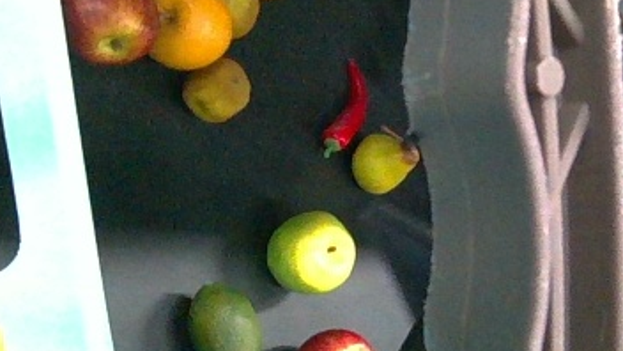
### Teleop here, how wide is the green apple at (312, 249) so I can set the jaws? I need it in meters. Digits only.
0.078

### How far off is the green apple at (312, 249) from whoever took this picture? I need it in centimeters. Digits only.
61.8

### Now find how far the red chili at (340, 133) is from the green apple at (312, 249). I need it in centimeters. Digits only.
18.4

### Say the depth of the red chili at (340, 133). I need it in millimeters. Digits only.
767

